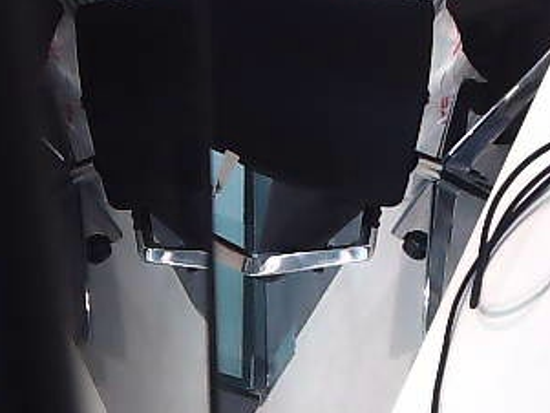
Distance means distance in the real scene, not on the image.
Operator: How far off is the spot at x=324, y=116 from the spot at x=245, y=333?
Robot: Around 156.0 cm, point to point.
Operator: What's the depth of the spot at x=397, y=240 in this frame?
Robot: The spot at x=397, y=240 sits about 218.5 cm away.
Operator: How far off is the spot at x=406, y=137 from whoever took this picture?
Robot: Roughly 158.7 cm.
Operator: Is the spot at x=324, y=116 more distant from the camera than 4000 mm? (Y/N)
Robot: N
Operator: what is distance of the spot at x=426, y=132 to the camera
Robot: Approximately 185.0 cm.
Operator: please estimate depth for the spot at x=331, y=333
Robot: Close to 245.9 cm.
